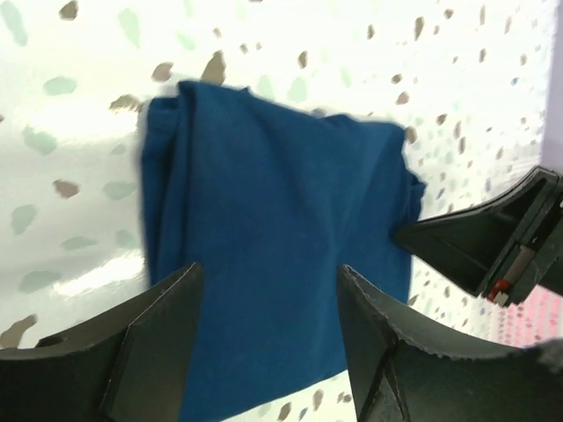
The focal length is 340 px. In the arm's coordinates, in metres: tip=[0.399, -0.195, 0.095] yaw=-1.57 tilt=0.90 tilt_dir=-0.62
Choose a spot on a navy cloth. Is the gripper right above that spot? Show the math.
Navy cloth: at (265, 192)
Where the gripper would land: (208, 242)
Offset right in the picture ≈ 0.037 m
Offset up in the picture ≈ 0.027 m
Picture right, in the arm's axes = (cos(yaw), sin(yaw)) = (cos(-1.57), sin(-1.57)) = (0.001, -1.000)
Picture up, in the arm's axes = (-sin(yaw), cos(yaw)) = (1.000, 0.001)
Move = offset right · picture right + offset up · picture up = 0.037 · (0.001, -1.000) + 0.027 · (1.000, 0.001) = (0.027, -0.037) m
Target = tip + move = (0.399, -0.195) + (0.027, -0.037) = (0.426, -0.232) m
Distance to move = √(0.027² + (-0.037)²) = 0.046 m
Lined up (within 0.02 m)? 0.046 ≥ 0.02, so no
